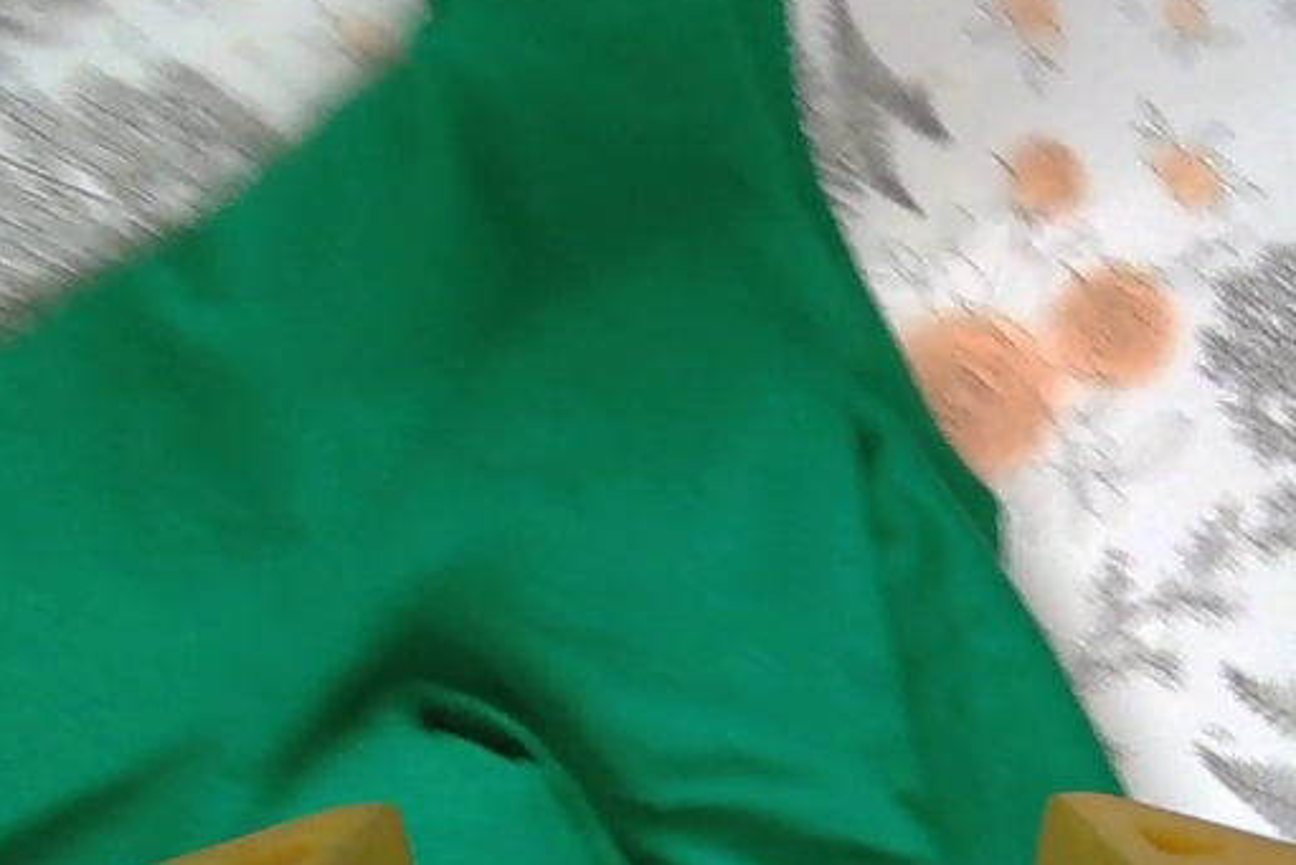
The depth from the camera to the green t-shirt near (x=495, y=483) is 8.0 inches.
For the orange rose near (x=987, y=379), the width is 1.2 inches.
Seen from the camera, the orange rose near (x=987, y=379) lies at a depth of 9.2 inches.
